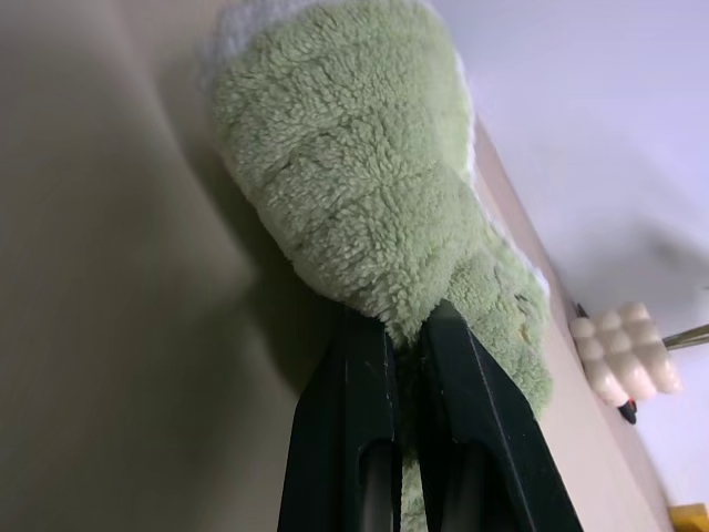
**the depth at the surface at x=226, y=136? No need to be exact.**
Roughly 8 centimetres from the viewpoint.

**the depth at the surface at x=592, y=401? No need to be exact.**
Roughly 45 centimetres from the viewpoint.

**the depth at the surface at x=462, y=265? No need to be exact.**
Roughly 9 centimetres from the viewpoint.

